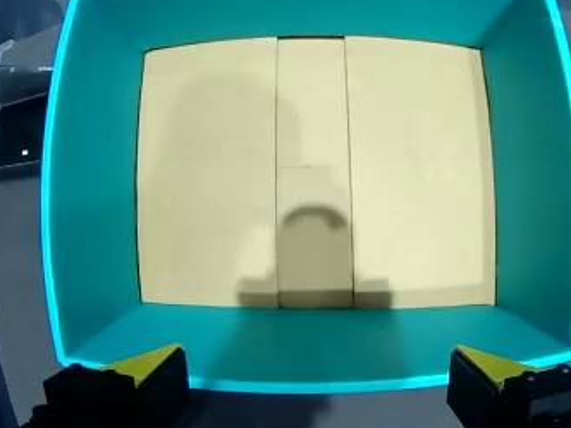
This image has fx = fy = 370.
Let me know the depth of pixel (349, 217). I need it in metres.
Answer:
0.326
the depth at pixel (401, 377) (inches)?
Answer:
7.6
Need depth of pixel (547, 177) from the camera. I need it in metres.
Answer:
0.219
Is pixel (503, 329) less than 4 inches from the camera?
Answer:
No.
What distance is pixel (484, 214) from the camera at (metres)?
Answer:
0.313
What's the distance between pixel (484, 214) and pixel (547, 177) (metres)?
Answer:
0.098
